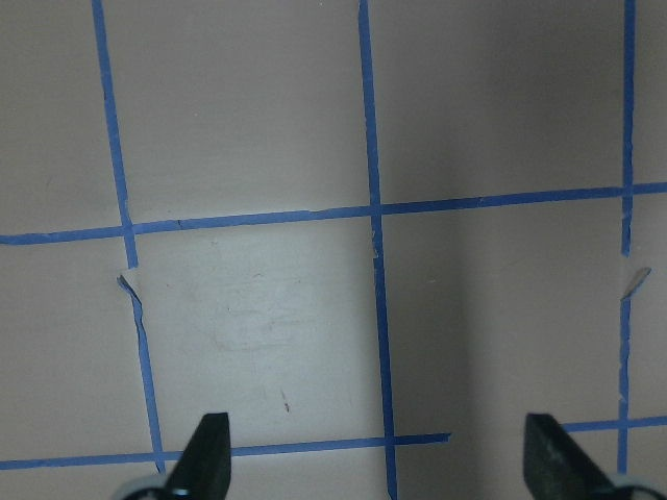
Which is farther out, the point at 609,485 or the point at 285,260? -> the point at 285,260
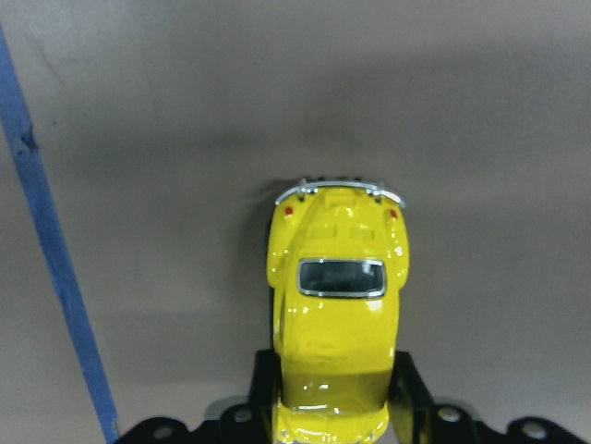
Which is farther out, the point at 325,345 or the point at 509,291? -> the point at 509,291
